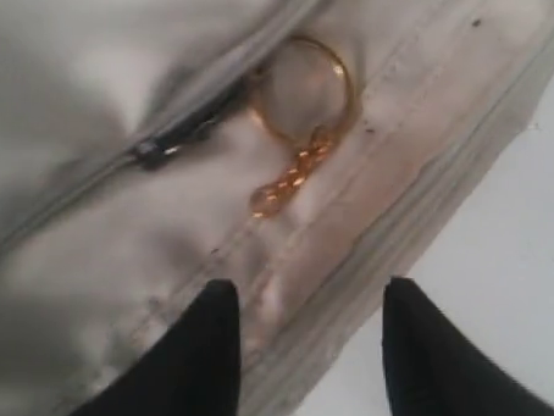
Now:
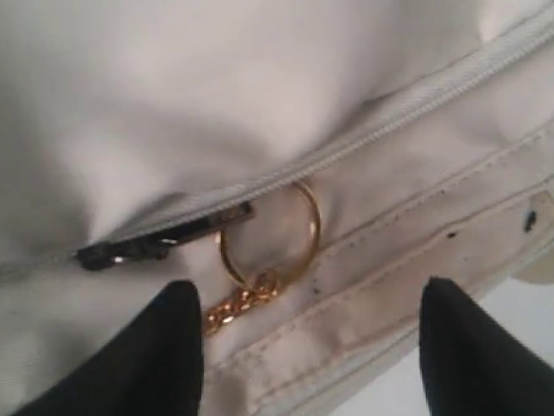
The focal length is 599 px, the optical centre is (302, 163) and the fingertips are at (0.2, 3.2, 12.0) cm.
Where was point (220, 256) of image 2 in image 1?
[264, 125]
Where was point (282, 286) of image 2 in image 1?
[335, 137]
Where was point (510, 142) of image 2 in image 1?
out of view
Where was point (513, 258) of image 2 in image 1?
[548, 17]
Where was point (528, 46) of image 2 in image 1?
out of view
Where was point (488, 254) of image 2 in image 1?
[520, 28]
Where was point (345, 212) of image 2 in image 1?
[368, 51]
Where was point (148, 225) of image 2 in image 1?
[178, 110]
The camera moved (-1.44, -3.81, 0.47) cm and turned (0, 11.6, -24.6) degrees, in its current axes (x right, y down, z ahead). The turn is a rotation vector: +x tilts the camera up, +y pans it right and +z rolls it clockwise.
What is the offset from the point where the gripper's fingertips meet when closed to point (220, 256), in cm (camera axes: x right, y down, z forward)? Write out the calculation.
In image 1: (264, 125)
Lens distortion: small
Corrected for the turn = (264, 125) rotated by (0, -11.6, 24.6) degrees = (163, 85)
Shift in y = 85 - 256 = -171 px
Pixels from centre = 85 - 163 = -78 px
Depth = (focal length * move down - pixels from centre * move ahead) / shift = (599 * (-3.81) - (-78) * 0.47) / (-171) = (-2282.19 - (-36.66)) / (-171) = -2245.53 / (-171) = 13.1 cm
Right of the camera = (x - centre x) * depth / focal length = (220 - 302) * 13.1 / 599 = -1.8 cm
Down from the camera = (y - centre y) * depth / focal length = (256 - 163) * 13.1 / 599 = 2.0 cm
Offset = (right, down, depth) - fingertips = (-1.8, 2.0, 13.1) - (0.2, 3.2, 12.0) = (-2.0, -1.2, 1.1) cm
Is that point where the fingertips would close? maybe
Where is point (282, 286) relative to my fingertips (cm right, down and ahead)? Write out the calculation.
In image 1: (335, 137)
Lens distortion: small
Corrected for the turn = (335, 137) rotated by (0, -11.6, 24.6) degrees = (225, 127)
Shift in y = 127 - 286 = -159 px
Pixels from centre = 127 - 163 = -36 px
Depth = (focal length * move down - pixels from centre * move ahead) / shift = (599 * (-3.81) - (-36) * 0.47) / (-159) = (-2282.19 - (-16.92)) / (-159) = -2265.27 / (-159) = 14.2 cm
Right of the camera = (x - centre x) * depth / focal length = (282 - 302) * 14.2 / 599 = -0.5 cm
Down from the camera = (y - centre y) * depth / focal length = (286 - 163) * 14.2 / 599 = 2.9 cm
Offset = (right, down, depth) - fingertips = (-0.5, 2.9, 14.2) - (0.2, 3.2, 12.0) = (-0.7, -0.3, 2.2) cm
Is that point where the fingertips would close? no
